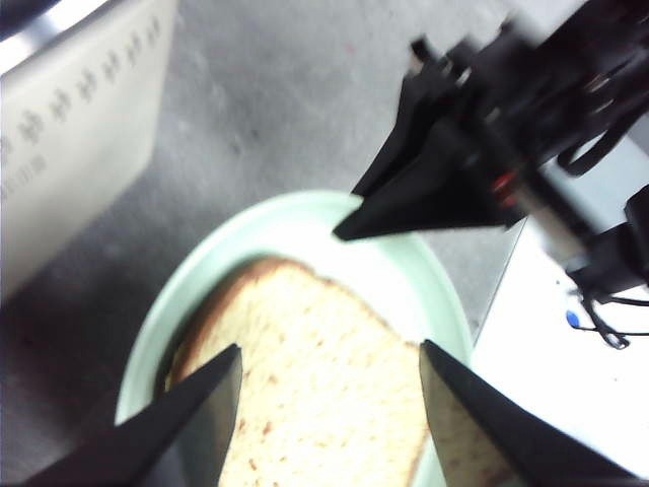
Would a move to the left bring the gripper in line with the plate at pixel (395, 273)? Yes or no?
no
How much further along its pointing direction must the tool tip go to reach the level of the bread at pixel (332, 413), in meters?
0.053m
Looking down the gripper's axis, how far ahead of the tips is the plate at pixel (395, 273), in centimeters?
13.4cm
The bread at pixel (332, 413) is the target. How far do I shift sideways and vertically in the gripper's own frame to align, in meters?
0.001m left; 0.065m down
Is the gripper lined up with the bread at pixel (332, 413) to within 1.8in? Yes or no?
no
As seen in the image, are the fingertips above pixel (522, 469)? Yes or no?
yes
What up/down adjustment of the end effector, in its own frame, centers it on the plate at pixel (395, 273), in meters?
0.036m down
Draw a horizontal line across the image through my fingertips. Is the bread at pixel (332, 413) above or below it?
below
